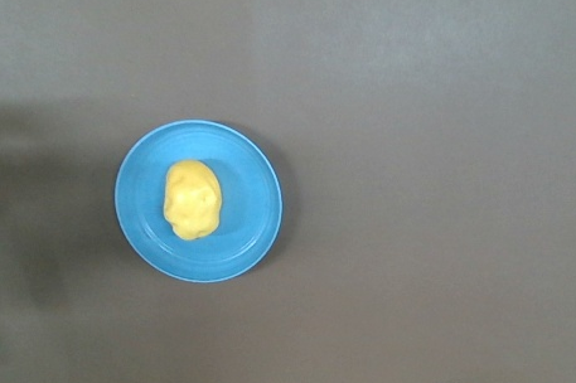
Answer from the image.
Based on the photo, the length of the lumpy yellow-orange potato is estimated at 9.0 cm.
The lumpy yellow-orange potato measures 6.3 cm across.
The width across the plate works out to 19.9 cm.
